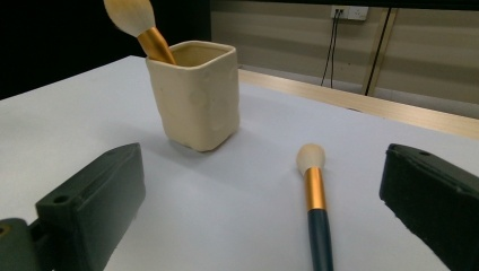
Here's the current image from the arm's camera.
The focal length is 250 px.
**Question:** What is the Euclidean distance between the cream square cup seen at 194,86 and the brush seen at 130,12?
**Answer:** 90 mm

